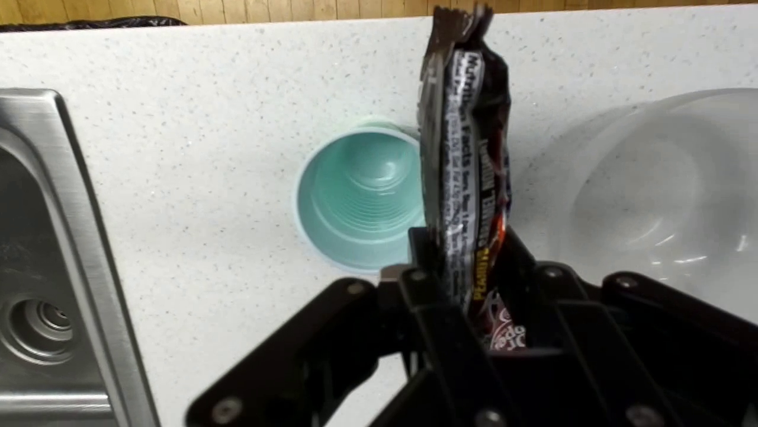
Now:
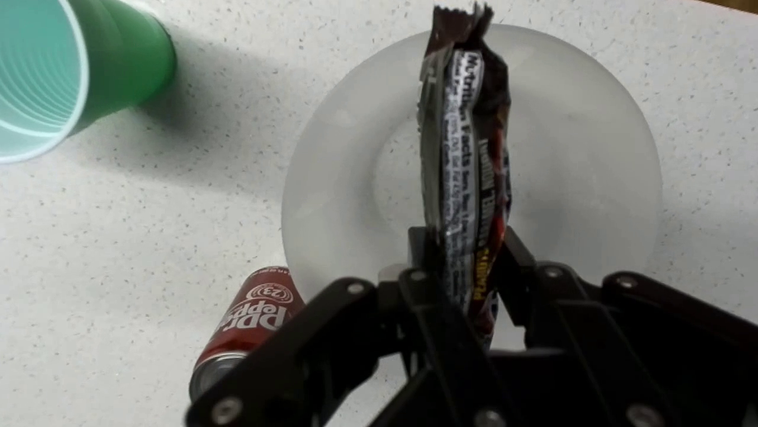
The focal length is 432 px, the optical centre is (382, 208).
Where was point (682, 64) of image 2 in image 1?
out of view
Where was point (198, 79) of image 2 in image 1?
hidden
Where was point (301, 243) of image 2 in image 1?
hidden
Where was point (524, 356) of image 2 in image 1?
on the gripper
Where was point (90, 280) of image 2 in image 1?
hidden
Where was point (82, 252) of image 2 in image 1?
hidden
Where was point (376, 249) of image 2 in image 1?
[590, 262]
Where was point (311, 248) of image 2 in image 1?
hidden
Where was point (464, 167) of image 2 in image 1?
moved
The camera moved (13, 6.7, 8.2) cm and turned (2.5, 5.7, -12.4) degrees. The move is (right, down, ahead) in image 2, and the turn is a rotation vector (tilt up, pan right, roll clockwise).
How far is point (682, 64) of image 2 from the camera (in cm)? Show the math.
Match in image 1: out of view, so can't triangulate
Depth by eye ≈ 28.6 cm
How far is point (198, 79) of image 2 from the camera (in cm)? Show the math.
Match in image 1: hidden, so can't triangulate
Depth by eye ≈ 28.7 cm
